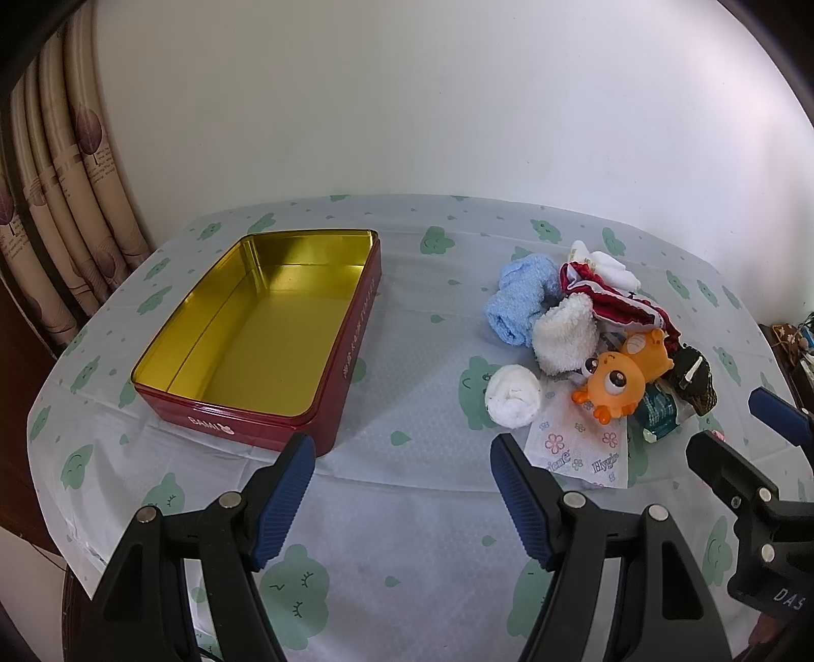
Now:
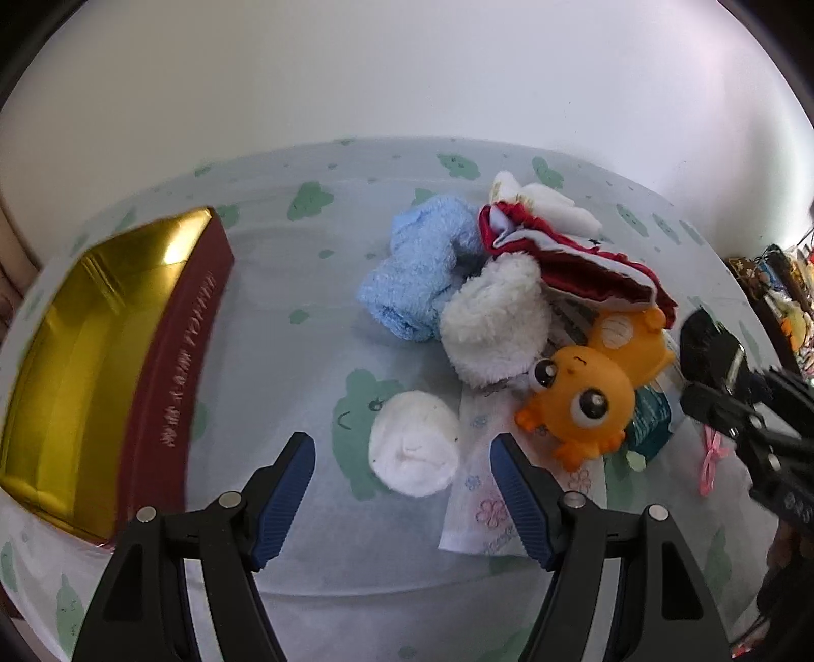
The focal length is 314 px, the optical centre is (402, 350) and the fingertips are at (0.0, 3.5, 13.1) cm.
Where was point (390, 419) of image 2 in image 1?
[503, 375]
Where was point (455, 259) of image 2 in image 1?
[543, 296]
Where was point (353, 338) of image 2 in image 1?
[474, 338]
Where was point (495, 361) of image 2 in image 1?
[563, 355]
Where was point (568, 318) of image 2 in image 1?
[611, 343]
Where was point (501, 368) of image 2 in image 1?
[566, 361]
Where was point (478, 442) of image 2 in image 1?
[549, 405]
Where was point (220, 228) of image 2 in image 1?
[379, 249]
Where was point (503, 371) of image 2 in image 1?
[567, 364]
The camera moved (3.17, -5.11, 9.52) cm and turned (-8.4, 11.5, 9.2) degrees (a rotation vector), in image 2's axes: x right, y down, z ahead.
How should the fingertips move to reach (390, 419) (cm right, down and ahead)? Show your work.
Same point in image 1: (503, 375)
Lens distortion: small
Corrected for the turn = (503, 375) rotated by (8.4, -11.5, -9.2) degrees = (436, 318)
Parallax in y = 318 - 419 = -101 px
Pixels from centre = 318 - 350 = -32 px
Depth = (focal length · move down - pixels from centre · move ahead) / parallax = (314 · (-5.11) - (-32) · 9.52) / (-101) = (-1604.54 - (-304.64)) / (-101) = -1299.9 / (-101) = 12.9 cm
Right of the camera = (x - centre x) · depth / focal length = (390 - 402) · 12.9 / 314 = -0.5 cm
Down from the camera = (y - centre y) · depth / focal length = (419 - 350) · 12.9 / 314 = 2.8 cm
Offset = (right, down, depth) - fingertips = (-0.5, 2.8, 12.9) - (0.0, 3.5, 13.1) = (-0.5, -0.7, -0.2) cm
If I closed now, would that point be between the fingertips? yes
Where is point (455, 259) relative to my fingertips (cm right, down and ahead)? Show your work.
Same point in image 1: (543, 296)
Lens distortion: too large to triangulate
Depth by eye ≈ 16.9 cm
Right of the camera ≈ 3.0 cm
Down from the camera ≈ -5.1 cm
Offset = (right, down, depth) - fingertips = (3.0, -5.1, 16.9) - (0.0, 3.5, 13.1) = (3.0, -8.6, 3.8) cm
If I closed now, would that point be between the fingertips? no
